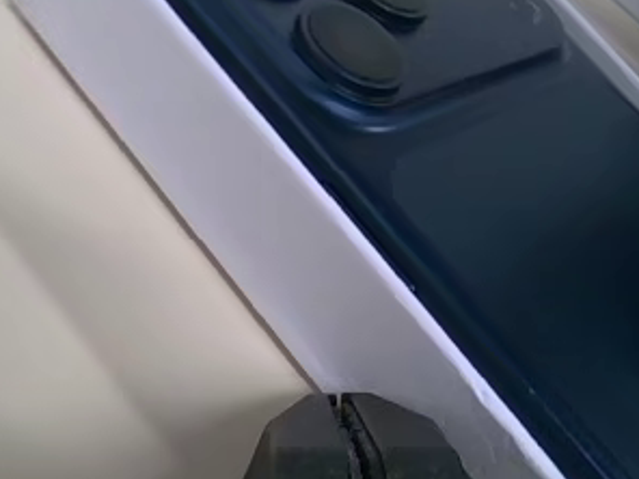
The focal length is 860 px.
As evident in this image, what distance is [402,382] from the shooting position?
0.319 ft

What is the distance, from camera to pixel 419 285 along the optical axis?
10.1cm

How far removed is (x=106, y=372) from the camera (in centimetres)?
10.1

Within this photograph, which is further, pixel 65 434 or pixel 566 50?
pixel 566 50

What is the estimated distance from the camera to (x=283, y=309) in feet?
0.353

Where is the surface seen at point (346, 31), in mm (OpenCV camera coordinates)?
(3, -28, 119)

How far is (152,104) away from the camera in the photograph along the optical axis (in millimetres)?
115

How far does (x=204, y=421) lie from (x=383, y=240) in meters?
0.031

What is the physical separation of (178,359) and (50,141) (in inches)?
1.47

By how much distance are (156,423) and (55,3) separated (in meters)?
0.062

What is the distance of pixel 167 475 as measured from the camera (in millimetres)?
96

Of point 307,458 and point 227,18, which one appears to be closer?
point 307,458

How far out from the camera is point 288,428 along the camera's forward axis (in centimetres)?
8.6

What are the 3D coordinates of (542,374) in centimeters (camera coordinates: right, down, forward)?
(2.5, 1.6, 9.8)

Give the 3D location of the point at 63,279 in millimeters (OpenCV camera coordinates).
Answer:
(-32, 5, 107)

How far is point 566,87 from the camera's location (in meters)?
0.148

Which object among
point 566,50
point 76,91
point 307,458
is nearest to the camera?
point 307,458

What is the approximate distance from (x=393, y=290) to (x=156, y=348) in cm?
3.2

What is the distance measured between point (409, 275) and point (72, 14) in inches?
2.38

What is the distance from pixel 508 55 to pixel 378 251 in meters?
0.056

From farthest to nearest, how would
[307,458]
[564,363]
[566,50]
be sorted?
[566,50] > [564,363] > [307,458]

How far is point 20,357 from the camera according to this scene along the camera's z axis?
9.6 centimetres
